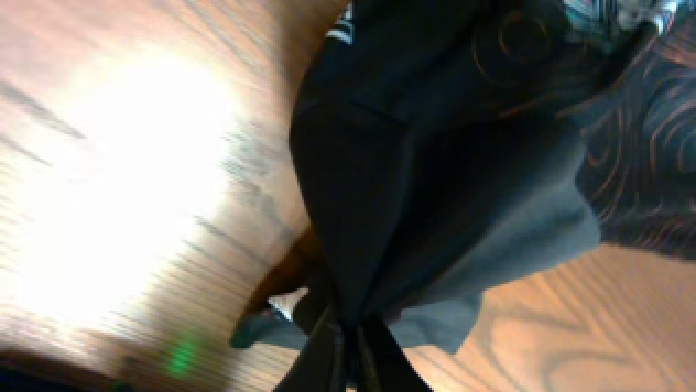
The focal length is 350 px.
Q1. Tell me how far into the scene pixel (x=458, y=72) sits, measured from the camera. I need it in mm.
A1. 171

